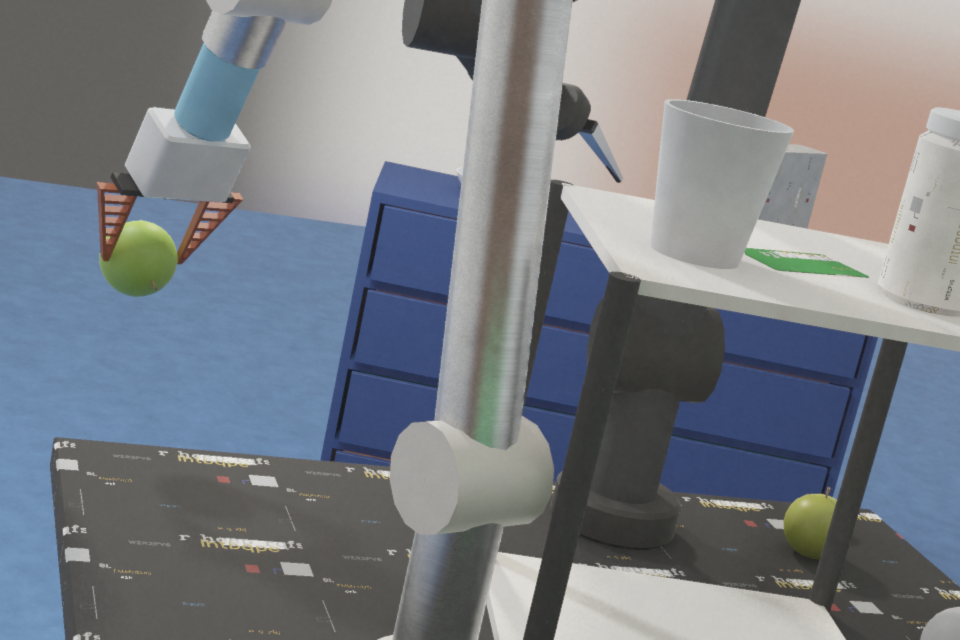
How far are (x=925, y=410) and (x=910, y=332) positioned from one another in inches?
168.04

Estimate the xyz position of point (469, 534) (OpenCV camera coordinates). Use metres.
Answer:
(-0.007, 0.135, 1.044)

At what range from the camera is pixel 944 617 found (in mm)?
1302

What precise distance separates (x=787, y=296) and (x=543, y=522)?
1.568 feet

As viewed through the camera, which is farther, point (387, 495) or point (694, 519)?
point (694, 519)

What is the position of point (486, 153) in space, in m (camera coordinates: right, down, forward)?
(0.004, -0.101, 1.006)

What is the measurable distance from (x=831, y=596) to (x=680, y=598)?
0.140 meters

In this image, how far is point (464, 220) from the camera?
1.021 meters

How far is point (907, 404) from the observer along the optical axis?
17.007 feet

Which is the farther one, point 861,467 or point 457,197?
point 457,197

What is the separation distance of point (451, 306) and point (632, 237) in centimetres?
16.7

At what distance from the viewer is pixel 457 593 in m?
1.055

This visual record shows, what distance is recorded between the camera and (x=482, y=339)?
102.0 centimetres

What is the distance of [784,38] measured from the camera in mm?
1334

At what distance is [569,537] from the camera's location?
1.056 metres

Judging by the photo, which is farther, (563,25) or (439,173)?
(439,173)

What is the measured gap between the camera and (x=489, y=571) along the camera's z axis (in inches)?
41.95
